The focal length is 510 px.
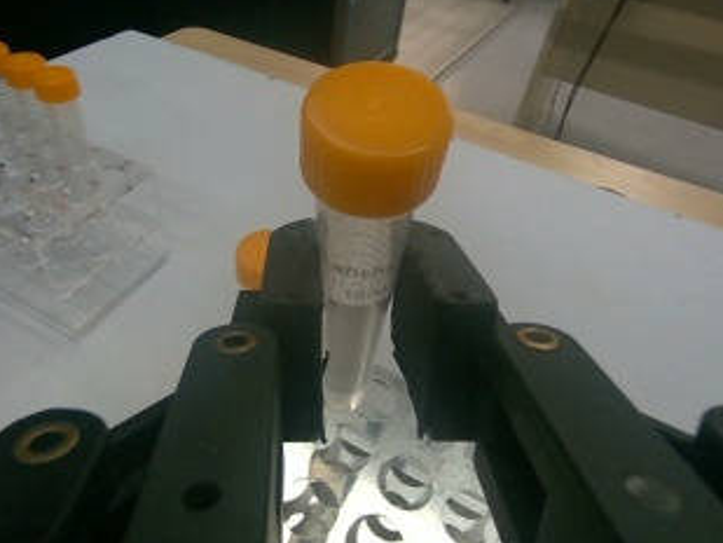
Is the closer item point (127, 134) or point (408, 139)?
point (408, 139)

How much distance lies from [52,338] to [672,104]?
159.4 centimetres

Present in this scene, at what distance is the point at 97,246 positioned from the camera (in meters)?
0.28

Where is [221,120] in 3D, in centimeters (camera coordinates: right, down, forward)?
(-12.9, -13.9, 45.7)

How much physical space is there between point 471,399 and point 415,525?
0.10 m

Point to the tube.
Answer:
[356, 305]

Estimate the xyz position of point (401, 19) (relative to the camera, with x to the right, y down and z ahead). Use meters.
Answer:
(0.157, -1.007, 2.041)

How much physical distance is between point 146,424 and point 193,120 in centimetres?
43.6

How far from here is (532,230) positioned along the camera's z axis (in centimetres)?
40.2

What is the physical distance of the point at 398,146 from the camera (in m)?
0.06

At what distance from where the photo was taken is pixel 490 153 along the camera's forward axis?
0.47m

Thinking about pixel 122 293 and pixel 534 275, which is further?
pixel 534 275

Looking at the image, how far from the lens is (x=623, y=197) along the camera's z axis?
0.45 metres

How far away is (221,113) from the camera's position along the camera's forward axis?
466 millimetres

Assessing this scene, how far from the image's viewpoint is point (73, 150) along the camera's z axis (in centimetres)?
26.5

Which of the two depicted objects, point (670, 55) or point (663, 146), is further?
point (663, 146)

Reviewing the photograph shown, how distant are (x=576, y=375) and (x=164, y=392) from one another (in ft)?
0.78

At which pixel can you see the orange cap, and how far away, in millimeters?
(377, 136), 64 millimeters

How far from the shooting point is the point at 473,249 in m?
0.38
